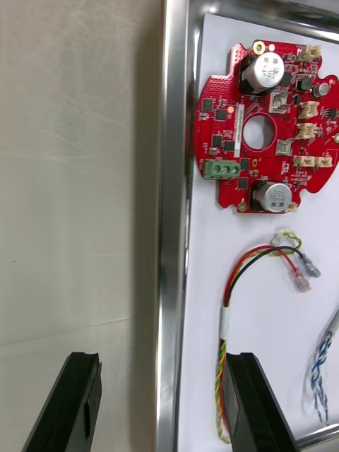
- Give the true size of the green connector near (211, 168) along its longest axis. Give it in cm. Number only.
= 2.1
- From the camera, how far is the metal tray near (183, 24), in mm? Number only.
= 131
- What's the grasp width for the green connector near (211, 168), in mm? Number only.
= 10
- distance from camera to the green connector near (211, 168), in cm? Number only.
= 15.2
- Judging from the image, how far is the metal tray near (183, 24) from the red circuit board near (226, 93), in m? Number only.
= 0.039
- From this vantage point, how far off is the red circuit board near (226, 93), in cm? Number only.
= 14.7
